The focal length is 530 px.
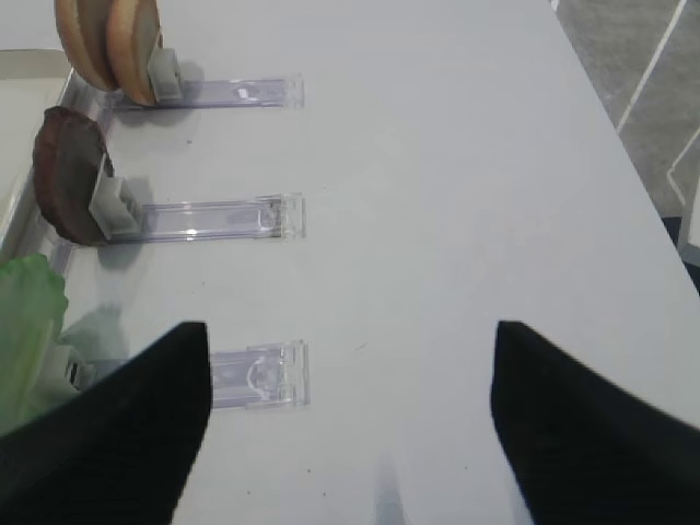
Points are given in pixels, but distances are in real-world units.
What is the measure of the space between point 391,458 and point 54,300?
194mm

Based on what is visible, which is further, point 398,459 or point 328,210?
point 328,210

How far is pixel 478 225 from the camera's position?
38.7 centimetres

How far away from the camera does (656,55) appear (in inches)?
70.25

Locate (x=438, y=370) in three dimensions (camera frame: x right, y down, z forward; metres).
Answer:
(0.050, 0.074, 0.318)

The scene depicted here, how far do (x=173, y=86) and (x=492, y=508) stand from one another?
0.366m

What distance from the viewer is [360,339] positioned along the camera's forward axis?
0.326 meters

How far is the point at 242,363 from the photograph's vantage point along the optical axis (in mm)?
312

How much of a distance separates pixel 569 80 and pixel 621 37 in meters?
1.623

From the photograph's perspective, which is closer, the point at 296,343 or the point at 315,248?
the point at 296,343

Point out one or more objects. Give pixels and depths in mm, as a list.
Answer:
- lettuce leaf [27, 329]: 250 mm

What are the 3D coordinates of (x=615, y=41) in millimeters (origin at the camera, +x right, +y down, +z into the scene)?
(887, -694, 1823)

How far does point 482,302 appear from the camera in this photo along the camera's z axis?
349 millimetres

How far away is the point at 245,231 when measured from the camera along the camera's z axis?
0.370 meters

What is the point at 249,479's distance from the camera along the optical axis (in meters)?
0.279

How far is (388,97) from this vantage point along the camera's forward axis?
0.466 metres

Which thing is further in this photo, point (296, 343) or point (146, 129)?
point (146, 129)

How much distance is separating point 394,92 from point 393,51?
0.189ft
